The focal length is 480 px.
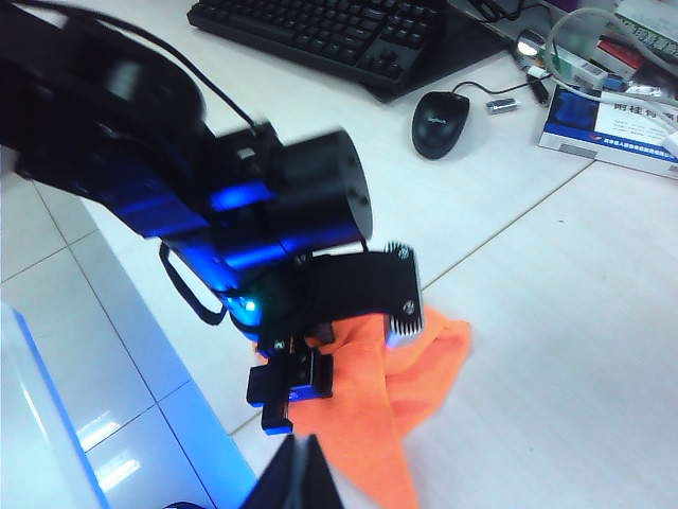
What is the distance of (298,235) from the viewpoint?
26.6 centimetres

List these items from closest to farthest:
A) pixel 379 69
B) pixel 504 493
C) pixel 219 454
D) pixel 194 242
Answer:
1. pixel 194 242
2. pixel 504 493
3. pixel 379 69
4. pixel 219 454

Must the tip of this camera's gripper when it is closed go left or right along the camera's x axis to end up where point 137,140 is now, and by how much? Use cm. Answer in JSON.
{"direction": "left", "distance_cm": 8.2}

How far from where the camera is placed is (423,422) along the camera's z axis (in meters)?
0.405

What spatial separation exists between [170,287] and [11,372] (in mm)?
190

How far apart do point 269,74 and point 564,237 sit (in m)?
0.440

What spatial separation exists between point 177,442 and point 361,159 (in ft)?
3.173

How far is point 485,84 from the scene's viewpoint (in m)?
0.644

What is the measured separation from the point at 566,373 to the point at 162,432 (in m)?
1.093

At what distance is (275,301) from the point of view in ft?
1.021

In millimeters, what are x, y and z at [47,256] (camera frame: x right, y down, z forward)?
(-945, 10, 1536)

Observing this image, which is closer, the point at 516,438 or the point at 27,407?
the point at 516,438

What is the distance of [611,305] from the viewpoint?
0.458 metres

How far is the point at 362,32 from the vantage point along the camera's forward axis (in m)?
0.638

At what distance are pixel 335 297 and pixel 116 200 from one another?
0.474 feet

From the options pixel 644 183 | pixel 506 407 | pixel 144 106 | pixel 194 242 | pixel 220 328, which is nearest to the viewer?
pixel 144 106

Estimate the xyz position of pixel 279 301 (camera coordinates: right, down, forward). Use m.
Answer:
(-0.043, 0.032, 0.312)

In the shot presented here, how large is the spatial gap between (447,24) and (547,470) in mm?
581

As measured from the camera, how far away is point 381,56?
61.6 centimetres

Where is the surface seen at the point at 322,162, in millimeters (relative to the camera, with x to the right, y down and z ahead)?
(-12, -47, 254)

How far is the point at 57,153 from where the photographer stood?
0.703 ft

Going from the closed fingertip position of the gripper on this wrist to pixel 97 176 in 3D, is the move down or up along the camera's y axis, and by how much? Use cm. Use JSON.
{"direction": "up", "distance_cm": 7.2}

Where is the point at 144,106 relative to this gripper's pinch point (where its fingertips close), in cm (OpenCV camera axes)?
(-7.8, -10.0, 11.4)

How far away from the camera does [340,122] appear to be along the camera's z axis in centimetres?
61.5

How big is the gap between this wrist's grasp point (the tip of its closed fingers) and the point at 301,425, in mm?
313

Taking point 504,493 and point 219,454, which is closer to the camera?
point 504,493

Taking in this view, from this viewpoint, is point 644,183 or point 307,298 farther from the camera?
point 644,183
